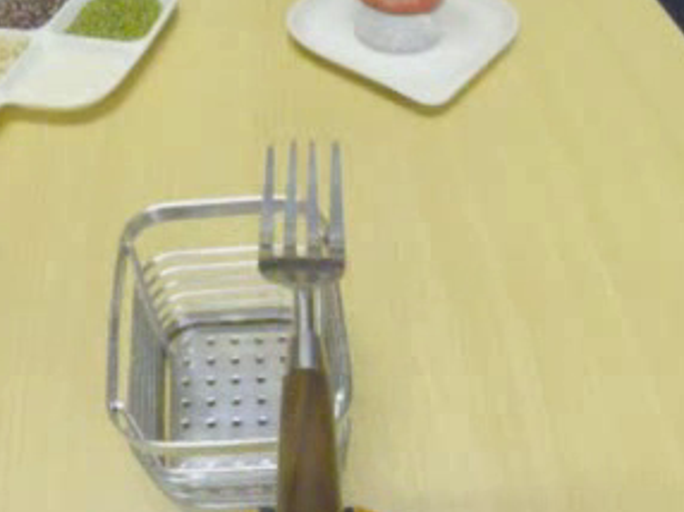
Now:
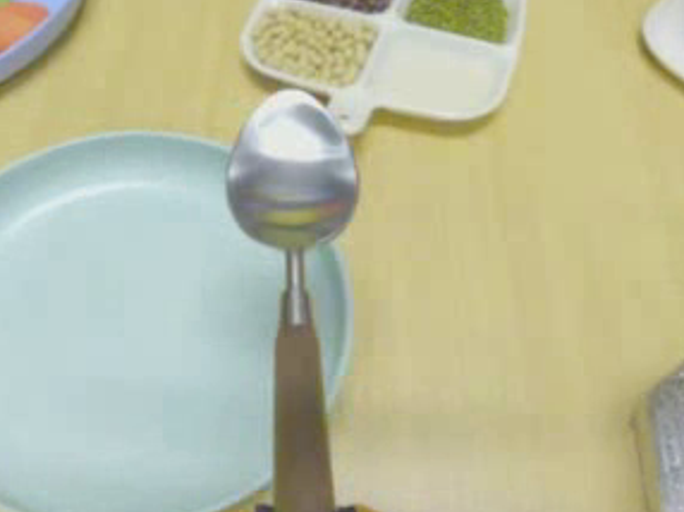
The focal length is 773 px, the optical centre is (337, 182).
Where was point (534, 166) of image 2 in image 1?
[138, 145]
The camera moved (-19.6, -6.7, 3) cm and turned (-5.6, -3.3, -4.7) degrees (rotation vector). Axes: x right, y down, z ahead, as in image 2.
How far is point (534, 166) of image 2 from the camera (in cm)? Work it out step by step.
In image 1: (138, 145)
Lens distortion: too large to triangulate
Depth ≈ 41.7 cm
